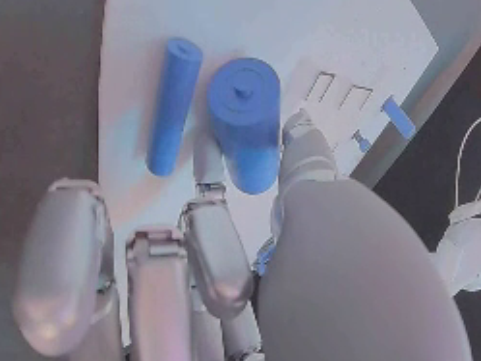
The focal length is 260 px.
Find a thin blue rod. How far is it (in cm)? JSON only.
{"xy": [172, 103], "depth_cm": 9.1}
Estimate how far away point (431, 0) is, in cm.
18.7
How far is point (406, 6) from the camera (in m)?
0.168
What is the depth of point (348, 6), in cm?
13.2
